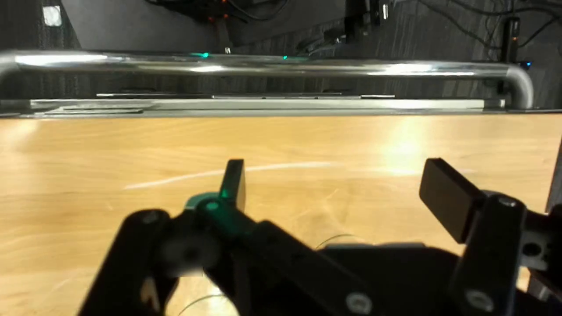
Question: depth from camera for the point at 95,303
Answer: I'd say 7.3 centimeters.

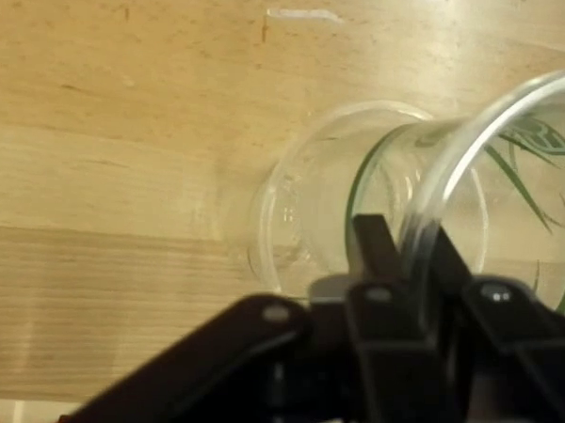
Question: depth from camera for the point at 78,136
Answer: I'd say 30.9 centimeters.

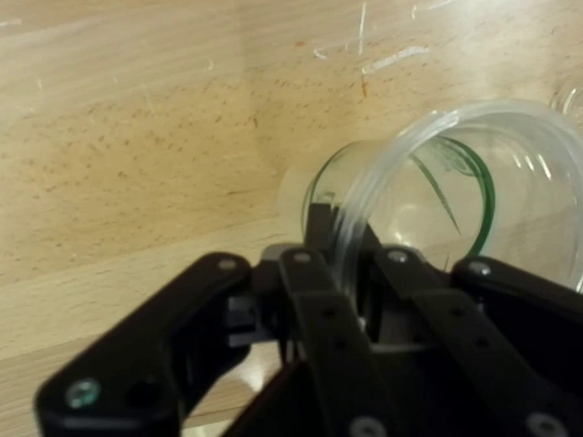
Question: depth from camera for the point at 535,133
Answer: I'd say 17.7 centimeters.

